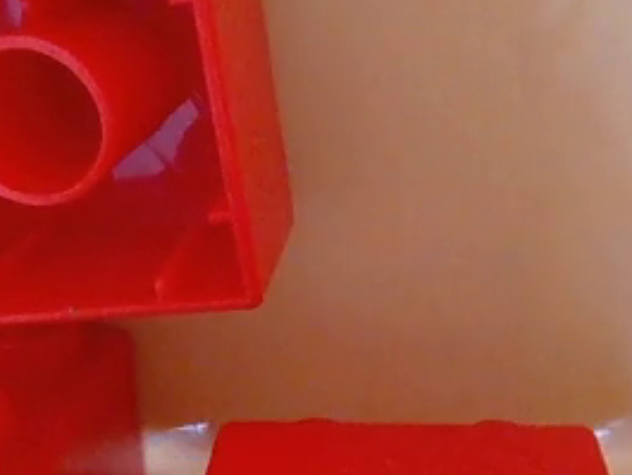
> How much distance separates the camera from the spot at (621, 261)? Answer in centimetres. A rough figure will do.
9 cm
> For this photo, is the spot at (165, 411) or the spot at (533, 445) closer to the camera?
The spot at (533, 445)
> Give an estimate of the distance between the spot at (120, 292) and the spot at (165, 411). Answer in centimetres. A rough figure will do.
3 cm
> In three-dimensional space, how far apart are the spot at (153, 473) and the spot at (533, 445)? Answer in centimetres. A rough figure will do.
5 cm
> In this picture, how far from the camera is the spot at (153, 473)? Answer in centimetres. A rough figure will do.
11 cm
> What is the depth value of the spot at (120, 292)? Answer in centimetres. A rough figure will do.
7 cm
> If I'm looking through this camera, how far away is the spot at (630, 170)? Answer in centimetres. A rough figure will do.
9 cm
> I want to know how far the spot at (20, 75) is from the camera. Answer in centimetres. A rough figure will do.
7 cm
